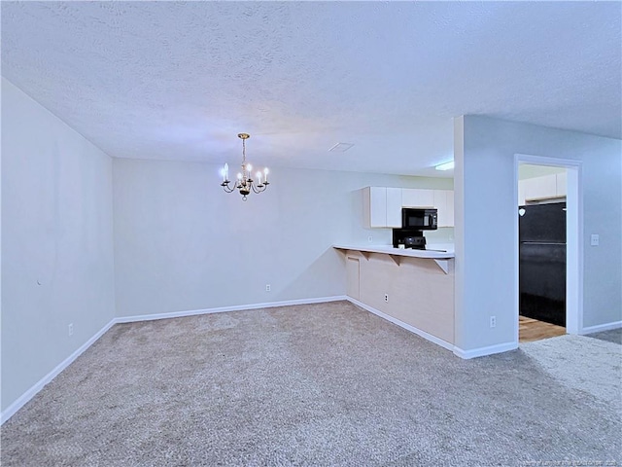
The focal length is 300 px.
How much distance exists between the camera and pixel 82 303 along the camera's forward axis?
3.18 meters

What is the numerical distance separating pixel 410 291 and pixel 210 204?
3.22 metres

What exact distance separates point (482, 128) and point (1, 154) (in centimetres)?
393

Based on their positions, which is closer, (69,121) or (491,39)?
(491,39)

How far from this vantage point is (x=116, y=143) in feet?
11.6

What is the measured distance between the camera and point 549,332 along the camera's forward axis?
144 inches

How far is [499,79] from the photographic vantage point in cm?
215

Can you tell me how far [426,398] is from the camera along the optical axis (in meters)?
2.19

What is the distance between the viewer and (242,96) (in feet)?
7.76

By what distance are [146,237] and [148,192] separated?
0.68 meters

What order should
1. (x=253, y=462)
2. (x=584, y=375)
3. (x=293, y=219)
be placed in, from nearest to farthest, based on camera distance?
(x=253, y=462), (x=584, y=375), (x=293, y=219)

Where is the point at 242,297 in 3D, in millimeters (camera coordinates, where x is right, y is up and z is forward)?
(-1123, -1044, 4852)

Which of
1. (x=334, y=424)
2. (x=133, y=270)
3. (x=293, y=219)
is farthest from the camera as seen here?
(x=293, y=219)

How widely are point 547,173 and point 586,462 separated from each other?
16.7 ft

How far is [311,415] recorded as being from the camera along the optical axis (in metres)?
2.00

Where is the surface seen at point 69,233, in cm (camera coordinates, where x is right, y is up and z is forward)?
(-240, 0, 295)

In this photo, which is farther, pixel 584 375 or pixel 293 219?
pixel 293 219

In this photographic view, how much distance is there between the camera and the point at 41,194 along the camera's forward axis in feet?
8.16

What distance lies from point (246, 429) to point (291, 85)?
7.79 ft

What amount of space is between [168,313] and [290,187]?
2757mm

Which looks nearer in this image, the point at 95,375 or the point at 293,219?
the point at 95,375

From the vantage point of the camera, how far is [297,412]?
6.73 feet

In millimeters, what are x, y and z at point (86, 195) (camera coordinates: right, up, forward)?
(-2552, 437, 3371)
